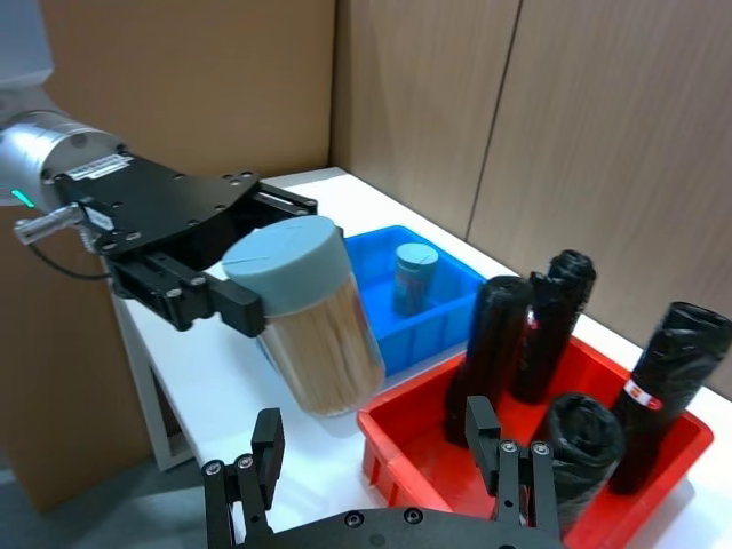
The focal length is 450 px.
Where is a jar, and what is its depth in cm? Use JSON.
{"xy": [318, 342], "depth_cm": 18.1}
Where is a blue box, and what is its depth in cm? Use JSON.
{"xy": [410, 340], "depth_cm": 45.9}
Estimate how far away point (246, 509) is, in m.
0.13
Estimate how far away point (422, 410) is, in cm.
39.4
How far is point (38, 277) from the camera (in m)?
0.70
